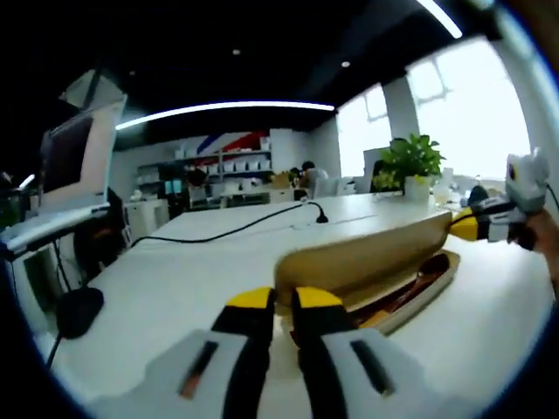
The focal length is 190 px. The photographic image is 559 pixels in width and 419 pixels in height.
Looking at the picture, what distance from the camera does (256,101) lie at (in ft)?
10.550

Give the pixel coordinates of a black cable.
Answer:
(227,232)

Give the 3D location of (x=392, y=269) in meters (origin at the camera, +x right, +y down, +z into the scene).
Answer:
(0.105, 0.060, 0.148)

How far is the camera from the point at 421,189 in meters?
0.696

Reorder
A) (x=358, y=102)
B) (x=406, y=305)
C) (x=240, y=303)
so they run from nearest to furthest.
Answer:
(x=240, y=303) < (x=406, y=305) < (x=358, y=102)

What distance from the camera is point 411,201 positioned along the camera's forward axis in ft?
2.543

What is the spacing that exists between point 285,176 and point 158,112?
10.001ft

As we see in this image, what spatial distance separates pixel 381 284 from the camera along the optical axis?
0.479 ft

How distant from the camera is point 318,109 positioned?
4372 millimetres

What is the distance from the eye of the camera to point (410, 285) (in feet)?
0.489

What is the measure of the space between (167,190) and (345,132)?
4.055 metres

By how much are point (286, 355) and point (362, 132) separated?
12.744 feet

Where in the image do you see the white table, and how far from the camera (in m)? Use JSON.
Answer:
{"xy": [175, 288], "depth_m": 0.197}

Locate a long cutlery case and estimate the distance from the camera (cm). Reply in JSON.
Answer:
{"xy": [432, 284], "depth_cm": 13.6}

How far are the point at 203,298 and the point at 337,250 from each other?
165 millimetres

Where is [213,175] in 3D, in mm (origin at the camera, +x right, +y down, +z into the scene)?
(-1882, -835, 4554)

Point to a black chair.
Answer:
(79, 309)

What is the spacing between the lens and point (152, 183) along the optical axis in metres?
3.934

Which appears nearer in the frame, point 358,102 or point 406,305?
point 406,305

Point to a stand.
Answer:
(74,162)

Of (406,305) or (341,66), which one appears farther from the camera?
(341,66)

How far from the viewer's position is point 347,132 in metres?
3.745

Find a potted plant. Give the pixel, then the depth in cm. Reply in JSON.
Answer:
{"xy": [410, 162], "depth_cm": 76.1}
